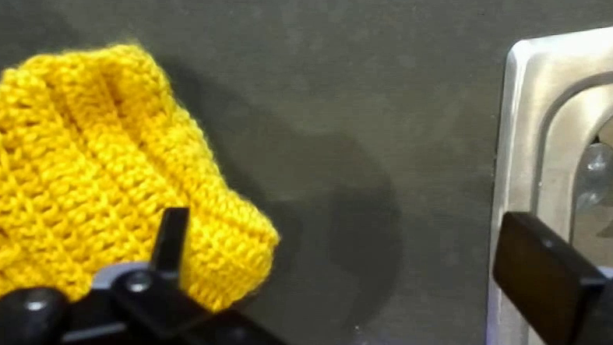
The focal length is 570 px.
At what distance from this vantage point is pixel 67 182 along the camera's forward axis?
0.228m

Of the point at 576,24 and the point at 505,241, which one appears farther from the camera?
the point at 576,24

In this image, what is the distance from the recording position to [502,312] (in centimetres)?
34.0

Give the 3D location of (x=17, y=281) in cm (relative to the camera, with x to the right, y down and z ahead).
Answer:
(-12.3, 4.7, 23.3)

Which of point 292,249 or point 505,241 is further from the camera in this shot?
point 292,249

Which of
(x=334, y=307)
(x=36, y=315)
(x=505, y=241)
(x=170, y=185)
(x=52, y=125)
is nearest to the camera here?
(x=36, y=315)

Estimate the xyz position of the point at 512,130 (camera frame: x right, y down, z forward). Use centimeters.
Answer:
(10.1, -2.1, 29.7)

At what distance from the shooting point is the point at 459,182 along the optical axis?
0.311m

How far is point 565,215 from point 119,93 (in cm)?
23.5

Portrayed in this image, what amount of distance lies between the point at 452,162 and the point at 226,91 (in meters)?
0.123

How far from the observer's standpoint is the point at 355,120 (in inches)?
11.40

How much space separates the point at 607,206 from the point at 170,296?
29.2 cm

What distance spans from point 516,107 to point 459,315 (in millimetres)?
124

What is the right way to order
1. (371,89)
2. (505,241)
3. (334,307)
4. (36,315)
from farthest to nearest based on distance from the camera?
(334,307), (371,89), (505,241), (36,315)

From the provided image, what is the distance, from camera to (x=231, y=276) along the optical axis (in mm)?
256

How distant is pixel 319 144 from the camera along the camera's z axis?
11.43 inches

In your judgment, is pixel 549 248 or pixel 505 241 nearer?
pixel 549 248

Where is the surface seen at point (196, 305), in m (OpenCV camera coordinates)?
(-0.021, 0.025, 0.105)

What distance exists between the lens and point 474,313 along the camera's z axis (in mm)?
339

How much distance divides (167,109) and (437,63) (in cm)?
13.4

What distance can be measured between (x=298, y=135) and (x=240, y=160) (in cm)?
3.2

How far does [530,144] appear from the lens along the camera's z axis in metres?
0.299

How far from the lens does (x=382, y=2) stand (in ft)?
0.899
